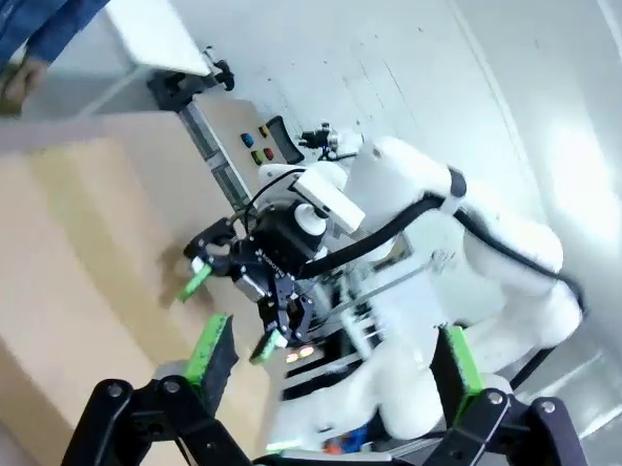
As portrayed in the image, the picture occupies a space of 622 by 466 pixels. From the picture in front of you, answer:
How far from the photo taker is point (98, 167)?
0.330 metres

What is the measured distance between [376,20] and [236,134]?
1876 mm

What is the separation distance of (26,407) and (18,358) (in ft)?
0.150

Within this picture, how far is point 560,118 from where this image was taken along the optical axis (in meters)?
2.167

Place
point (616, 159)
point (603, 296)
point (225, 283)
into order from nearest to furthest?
point (225, 283), point (616, 159), point (603, 296)

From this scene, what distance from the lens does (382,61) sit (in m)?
2.929

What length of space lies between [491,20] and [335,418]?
2908mm

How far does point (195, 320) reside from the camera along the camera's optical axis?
368mm

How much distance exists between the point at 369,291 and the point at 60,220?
72.52 inches

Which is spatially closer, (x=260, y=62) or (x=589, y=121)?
(x=589, y=121)

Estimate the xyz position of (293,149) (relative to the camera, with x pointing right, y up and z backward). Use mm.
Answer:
(-144, 690, -3101)

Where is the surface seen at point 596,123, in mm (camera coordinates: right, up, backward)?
(1723, 666, -1779)

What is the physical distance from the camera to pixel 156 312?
0.316 metres

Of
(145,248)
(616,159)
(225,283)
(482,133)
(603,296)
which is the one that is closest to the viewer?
(145,248)

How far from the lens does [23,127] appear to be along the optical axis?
363 millimetres

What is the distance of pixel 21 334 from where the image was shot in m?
0.177

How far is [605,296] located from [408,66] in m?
2.534

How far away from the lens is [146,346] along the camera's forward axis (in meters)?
0.281

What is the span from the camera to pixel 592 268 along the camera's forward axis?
8.292 feet

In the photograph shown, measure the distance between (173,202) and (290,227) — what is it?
0.330 meters

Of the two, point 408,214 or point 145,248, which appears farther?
point 408,214

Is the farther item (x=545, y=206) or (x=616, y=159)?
(x=545, y=206)

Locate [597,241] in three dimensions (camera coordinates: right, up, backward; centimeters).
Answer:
(216.5, -6.8, -231.3)
